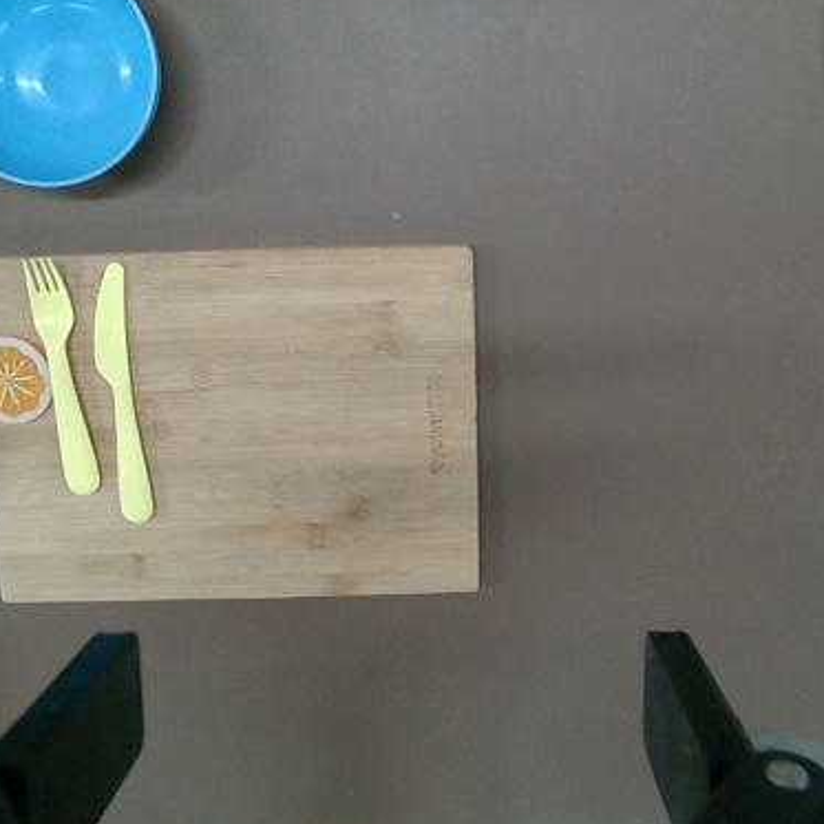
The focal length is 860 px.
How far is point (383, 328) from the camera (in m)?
0.555
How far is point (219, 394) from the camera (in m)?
0.562
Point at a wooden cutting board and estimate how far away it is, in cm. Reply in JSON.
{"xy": [305, 374], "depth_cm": 56.0}
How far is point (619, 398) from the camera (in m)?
0.579
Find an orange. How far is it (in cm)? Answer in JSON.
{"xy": [7, 372], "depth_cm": 55.4}
